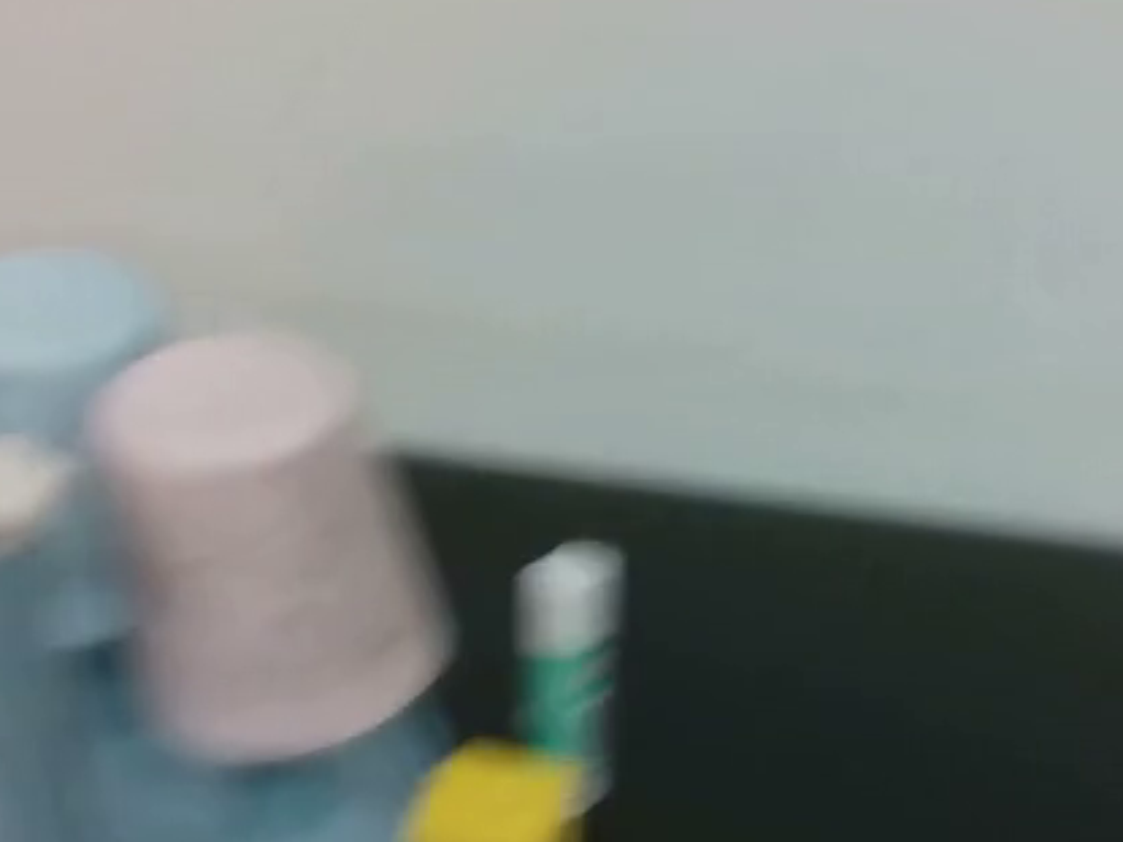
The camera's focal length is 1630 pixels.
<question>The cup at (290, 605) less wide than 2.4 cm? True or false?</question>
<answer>False.</answer>
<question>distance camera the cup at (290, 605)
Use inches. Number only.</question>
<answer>13.1</answer>
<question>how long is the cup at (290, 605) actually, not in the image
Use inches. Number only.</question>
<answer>3.6</answer>
